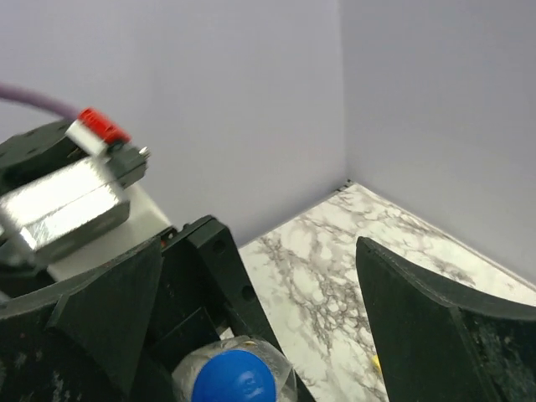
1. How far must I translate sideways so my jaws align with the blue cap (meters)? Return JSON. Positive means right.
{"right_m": -0.007}
